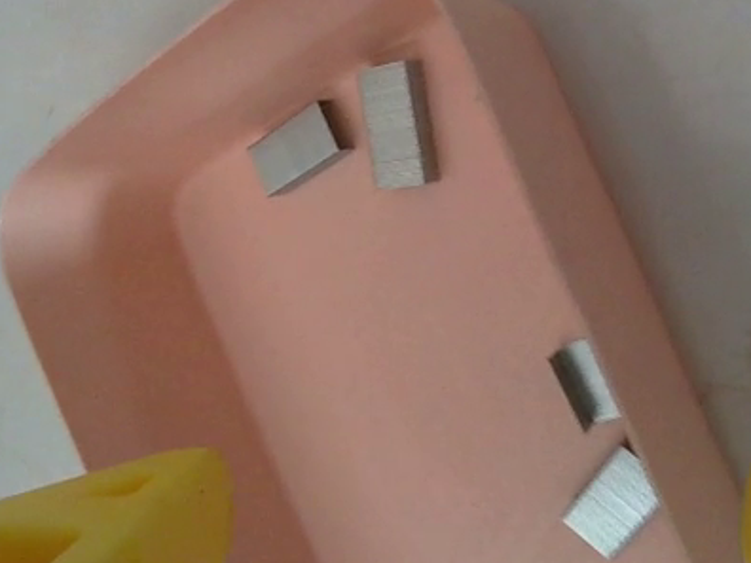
> How far is it from the fingertips to the pink tray at x=82, y=315? A rough figure will do.
123 mm
